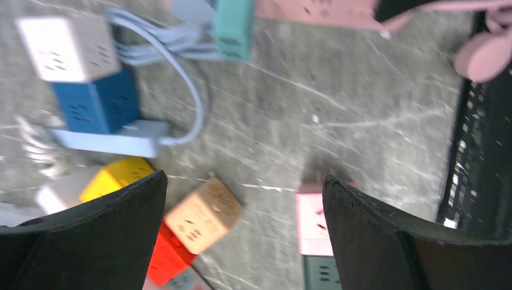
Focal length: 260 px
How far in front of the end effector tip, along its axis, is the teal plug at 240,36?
3.6 inches along the approach axis.
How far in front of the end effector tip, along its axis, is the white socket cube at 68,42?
5.5 inches along the approach axis.
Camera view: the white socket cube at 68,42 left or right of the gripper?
Left, I think.
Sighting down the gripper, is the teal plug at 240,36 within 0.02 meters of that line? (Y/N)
N
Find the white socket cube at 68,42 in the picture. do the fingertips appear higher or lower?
In the picture, the fingertips appear lower than the white socket cube at 68,42.
